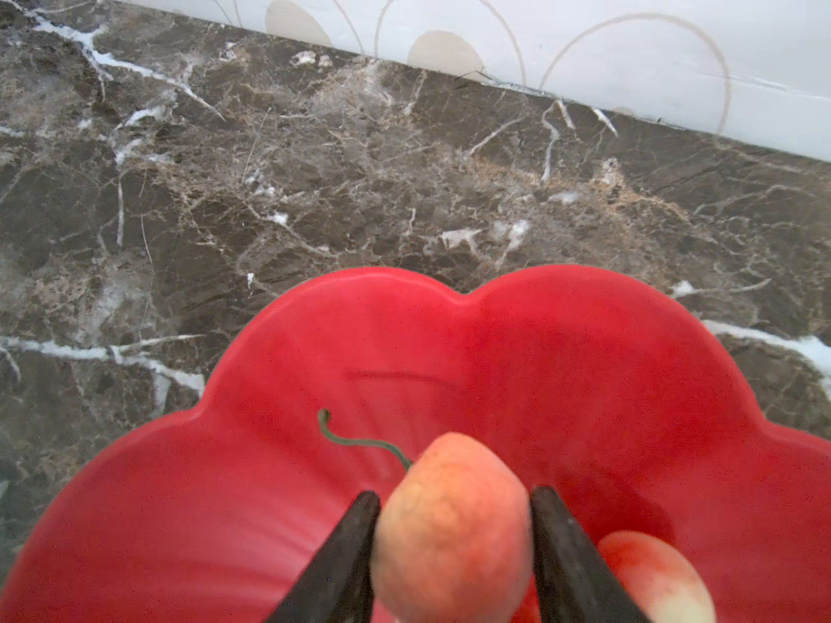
Determine the left-right offset of the red fruit bowl at x=562, y=364 from the fingertips. Report lengths in centimeters. 3.5cm right
How much reach is still needed along the approach axis to get level with the red fruit bowl at x=562, y=364? Report lengths in centimeters. ~3.4cm
